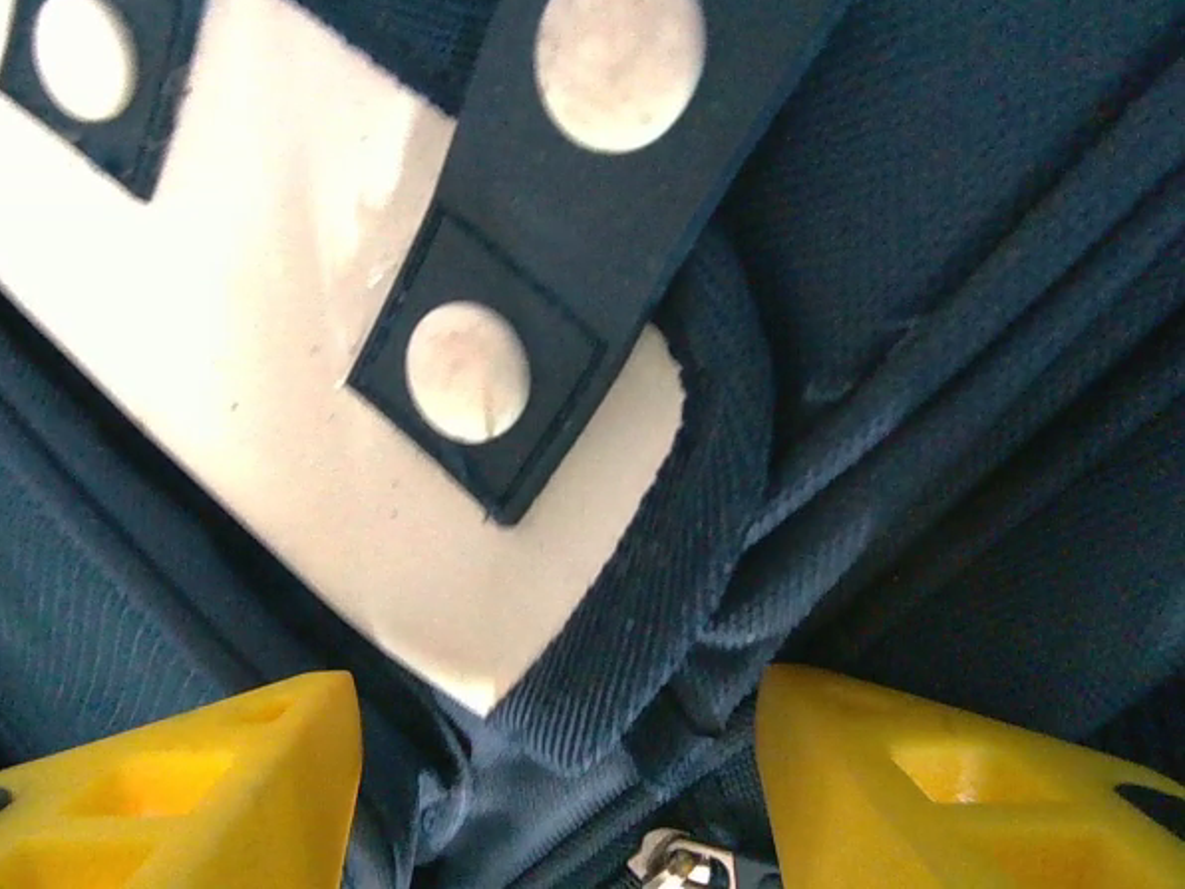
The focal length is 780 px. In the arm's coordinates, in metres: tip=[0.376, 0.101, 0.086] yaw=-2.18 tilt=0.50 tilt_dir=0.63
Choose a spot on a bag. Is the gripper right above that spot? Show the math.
Bag: at (855, 430)
Going straight down, the gripper lands at: (560, 706)
Gap right in the picture ≈ 0.031 m
Gap up in the picture ≈ 0.038 m
Picture right, in the arm's axes = (cos(yaw), sin(yaw)) = (cos(-2.18), sin(-2.18)) = (-0.572, -0.820)
Picture up, in the arm's axes = (-sin(yaw), cos(yaw)) = (0.820, -0.572)
Move = gap right · picture right + gap up · picture up = 0.031 · (-0.572, -0.820) + 0.038 · (0.820, -0.572) = (0.013, -0.047) m
Target = tip + move = (0.376, 0.101) + (0.013, -0.047) = (0.389, 0.054) m
Length of the move = √(0.013² + (-0.047)²) = 0.049 m
Lined up (within 0.02 m)? 0.049 ≥ 0.02, so no
